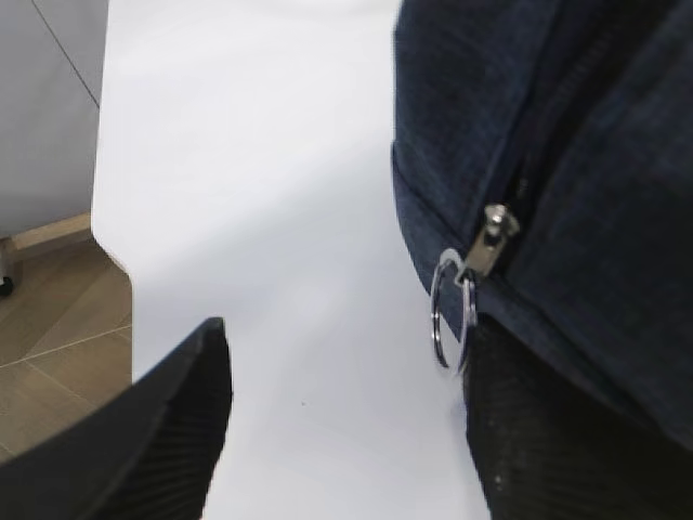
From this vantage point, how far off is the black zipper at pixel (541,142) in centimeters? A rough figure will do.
about 8cm

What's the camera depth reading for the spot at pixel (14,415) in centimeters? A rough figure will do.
about 108cm

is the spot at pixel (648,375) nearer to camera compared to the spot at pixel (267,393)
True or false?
true

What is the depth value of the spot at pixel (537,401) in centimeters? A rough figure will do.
about 8cm

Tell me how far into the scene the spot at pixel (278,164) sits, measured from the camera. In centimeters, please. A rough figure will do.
about 32cm

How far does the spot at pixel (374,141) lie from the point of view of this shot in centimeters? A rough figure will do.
about 32cm

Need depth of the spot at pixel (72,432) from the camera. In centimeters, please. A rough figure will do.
about 8cm

